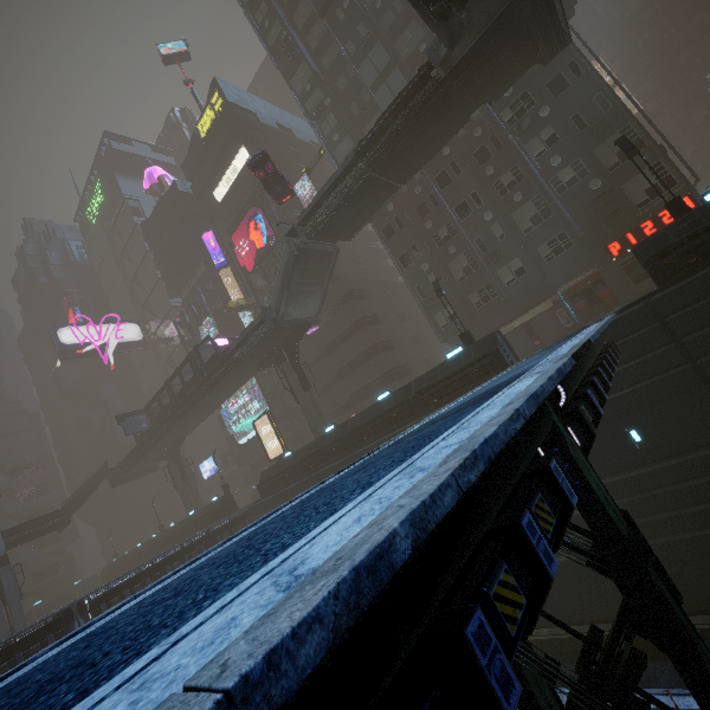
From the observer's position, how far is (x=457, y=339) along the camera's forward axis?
3147cm

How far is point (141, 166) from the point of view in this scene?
75.4 m

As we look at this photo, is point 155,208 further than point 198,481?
No

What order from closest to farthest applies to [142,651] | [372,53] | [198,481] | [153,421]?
[142,651]
[372,53]
[153,421]
[198,481]

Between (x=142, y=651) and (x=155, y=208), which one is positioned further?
(x=155, y=208)

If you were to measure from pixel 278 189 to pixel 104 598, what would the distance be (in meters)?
29.8

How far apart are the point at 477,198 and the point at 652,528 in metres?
22.5

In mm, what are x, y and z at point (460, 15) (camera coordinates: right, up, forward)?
(4781, 15275, 16691)

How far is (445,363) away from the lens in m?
21.2

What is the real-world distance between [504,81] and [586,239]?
10.7m

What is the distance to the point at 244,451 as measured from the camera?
51006mm

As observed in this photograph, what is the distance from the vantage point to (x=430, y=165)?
2921 cm

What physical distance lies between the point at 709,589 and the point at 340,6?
4546cm

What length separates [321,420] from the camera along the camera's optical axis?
1274 inches

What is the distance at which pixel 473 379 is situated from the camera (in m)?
19.9

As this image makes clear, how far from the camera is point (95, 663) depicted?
2.04m

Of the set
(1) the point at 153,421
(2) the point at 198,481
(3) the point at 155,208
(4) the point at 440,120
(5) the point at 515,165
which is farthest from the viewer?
(2) the point at 198,481

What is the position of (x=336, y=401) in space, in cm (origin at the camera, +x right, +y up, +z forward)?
(-188, -485, 3976)

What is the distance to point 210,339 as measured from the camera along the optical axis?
113 feet

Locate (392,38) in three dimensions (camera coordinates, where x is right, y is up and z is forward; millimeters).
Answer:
(3142, 26475, 31142)

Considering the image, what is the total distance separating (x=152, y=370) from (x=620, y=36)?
96.7 meters

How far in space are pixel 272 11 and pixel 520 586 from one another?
49.5 m
